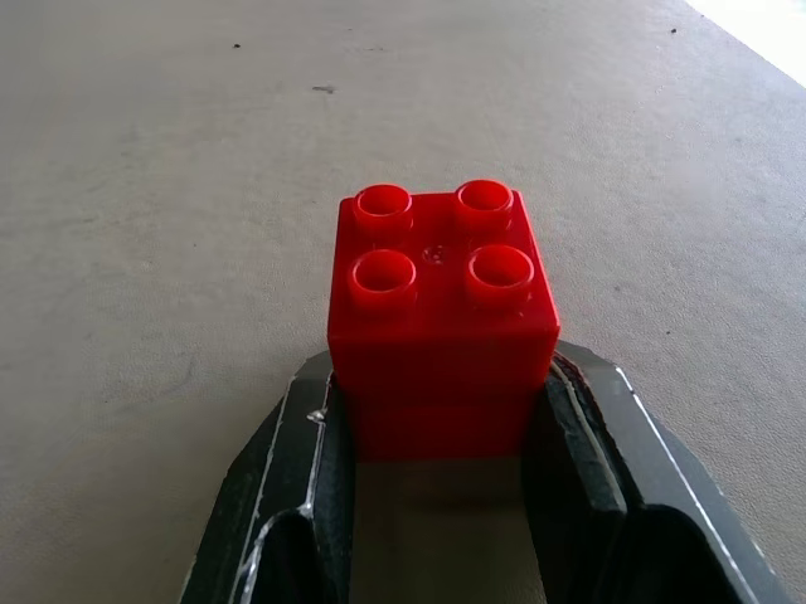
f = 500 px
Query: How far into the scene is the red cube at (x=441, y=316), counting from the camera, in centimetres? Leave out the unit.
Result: 6.8
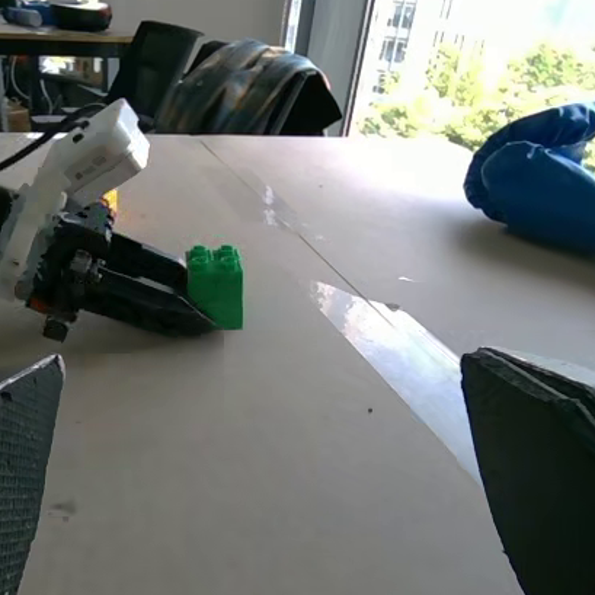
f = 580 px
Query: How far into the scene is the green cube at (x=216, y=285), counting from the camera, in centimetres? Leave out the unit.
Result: 34.2
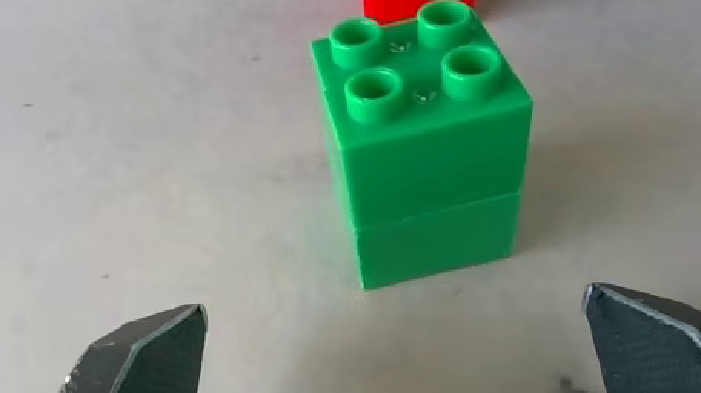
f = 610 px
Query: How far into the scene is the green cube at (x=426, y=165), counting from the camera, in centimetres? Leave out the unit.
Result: 10.7
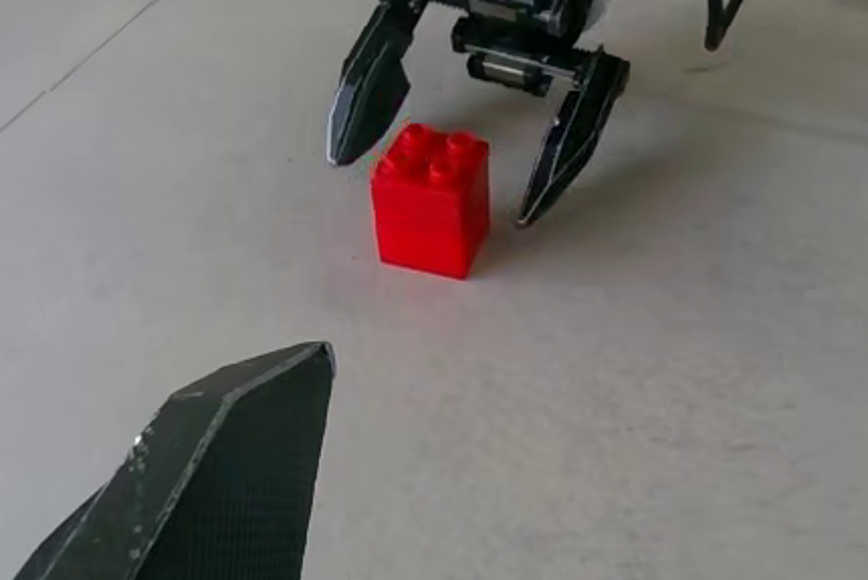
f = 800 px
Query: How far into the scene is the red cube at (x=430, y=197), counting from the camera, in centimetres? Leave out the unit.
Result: 25.9
